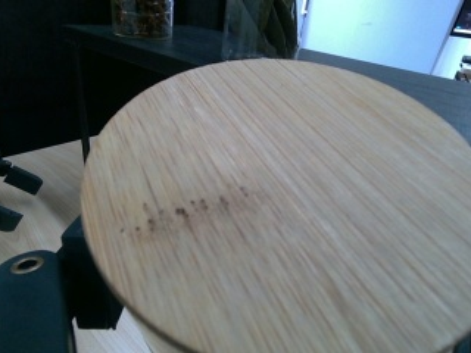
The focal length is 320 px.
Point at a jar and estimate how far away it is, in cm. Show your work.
Location: (140, 16)
Endpoints: (112, 19), (171, 19)
Span in pixels = 171 - 112 = 59 px
Actual span ≈ 6.0 cm
Depth = focal length · actual span / span in pixels = 320 · 6.0 / 59 = 32.5 cm
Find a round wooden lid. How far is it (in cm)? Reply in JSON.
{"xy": [295, 216], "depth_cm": 5.6}
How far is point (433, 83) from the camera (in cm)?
27.4
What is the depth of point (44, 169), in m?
0.499
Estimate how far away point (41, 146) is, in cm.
128.8
